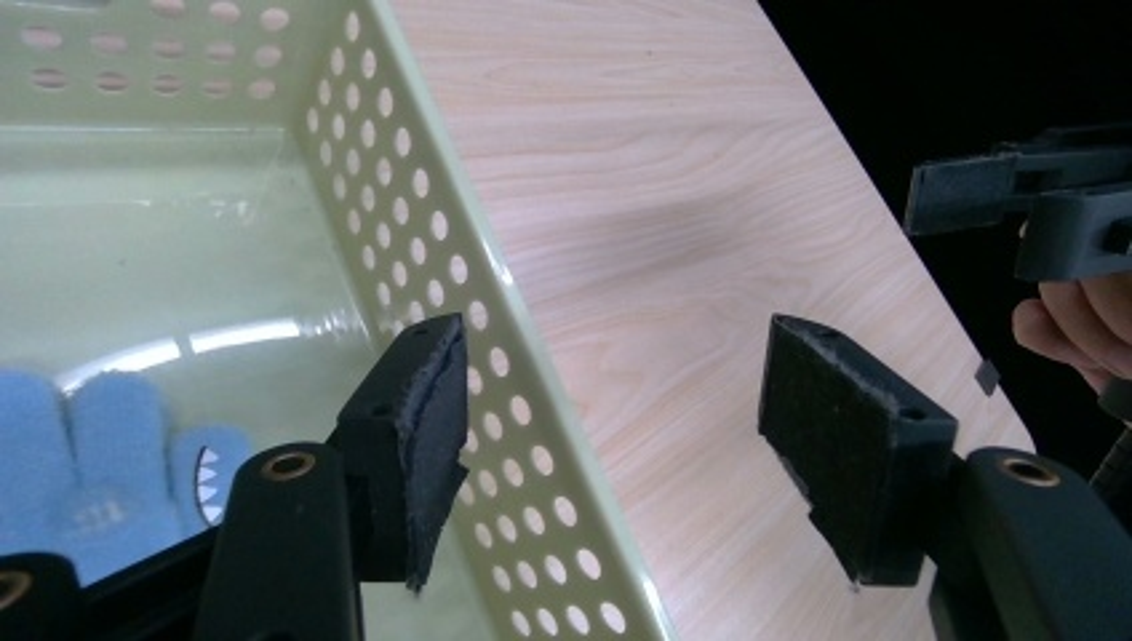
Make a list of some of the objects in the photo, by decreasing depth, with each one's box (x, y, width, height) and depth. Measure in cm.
- green plastic basket: [0, 0, 673, 638], 20.7 cm
- blue plush toy: [0, 369, 251, 216], 14.3 cm

